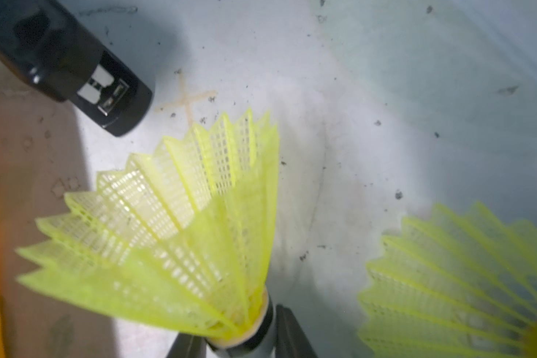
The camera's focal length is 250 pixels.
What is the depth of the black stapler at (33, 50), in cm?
8.7
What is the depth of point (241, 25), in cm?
12.4
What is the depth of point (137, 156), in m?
0.113
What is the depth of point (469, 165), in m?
0.104
